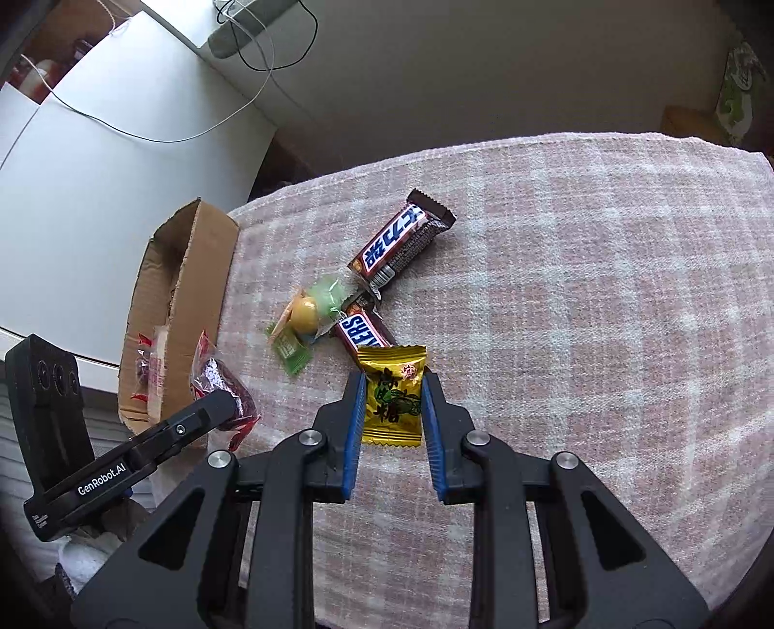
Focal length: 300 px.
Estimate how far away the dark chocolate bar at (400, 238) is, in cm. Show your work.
Real span ≈ 7.2 cm
Opposite edges: (361, 277), (438, 202)
Span in pixels = √((438 − 361)² + (277 − 202)²) = 107 px
Depth = focal length × real span / span in pixels = 300 × 7.2 / 107 = 20.2 cm
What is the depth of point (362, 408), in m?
0.103
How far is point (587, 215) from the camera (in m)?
0.157
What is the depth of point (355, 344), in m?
0.180
